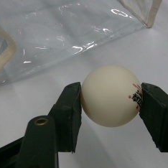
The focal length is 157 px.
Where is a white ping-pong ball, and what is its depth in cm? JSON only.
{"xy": [111, 96], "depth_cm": 7.6}
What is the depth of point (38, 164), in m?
0.05
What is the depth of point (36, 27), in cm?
21.9
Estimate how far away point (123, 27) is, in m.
0.24
